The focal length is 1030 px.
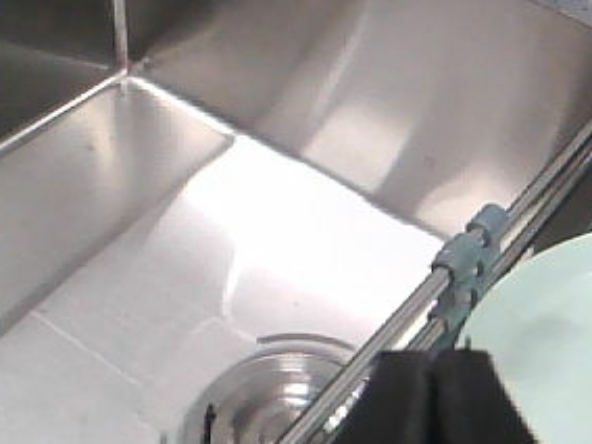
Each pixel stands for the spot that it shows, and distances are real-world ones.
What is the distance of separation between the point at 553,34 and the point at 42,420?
1.084 ft

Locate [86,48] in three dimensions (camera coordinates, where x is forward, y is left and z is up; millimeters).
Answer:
(721, 140, 118)

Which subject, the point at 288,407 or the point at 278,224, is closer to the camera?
the point at 288,407

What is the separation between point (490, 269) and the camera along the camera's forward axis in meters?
0.406

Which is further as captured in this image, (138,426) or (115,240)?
(115,240)

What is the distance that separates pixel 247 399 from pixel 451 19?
23.4 centimetres

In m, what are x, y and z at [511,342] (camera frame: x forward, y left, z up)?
(0.421, -0.089, -0.050)

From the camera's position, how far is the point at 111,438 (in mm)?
561

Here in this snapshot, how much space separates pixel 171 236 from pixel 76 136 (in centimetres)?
11.0

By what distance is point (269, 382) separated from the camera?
1.902 feet

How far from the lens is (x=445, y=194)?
620mm

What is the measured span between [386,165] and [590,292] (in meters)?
0.225

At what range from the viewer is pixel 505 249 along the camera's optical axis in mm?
421

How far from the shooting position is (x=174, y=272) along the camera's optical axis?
0.635 m

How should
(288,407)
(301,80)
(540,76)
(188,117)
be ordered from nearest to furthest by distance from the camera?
(540,76)
(288,407)
(301,80)
(188,117)

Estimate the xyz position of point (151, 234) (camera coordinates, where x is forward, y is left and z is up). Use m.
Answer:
(0.655, 0.088, -0.007)

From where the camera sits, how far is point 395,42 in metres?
0.584

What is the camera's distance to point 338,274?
63.0cm

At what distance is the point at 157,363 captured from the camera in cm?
59.2

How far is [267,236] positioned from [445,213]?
11.2 cm

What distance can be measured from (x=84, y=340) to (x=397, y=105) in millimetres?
220

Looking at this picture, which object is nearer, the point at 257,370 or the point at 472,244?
the point at 472,244

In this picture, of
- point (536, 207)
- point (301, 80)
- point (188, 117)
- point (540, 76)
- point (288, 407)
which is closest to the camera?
point (536, 207)
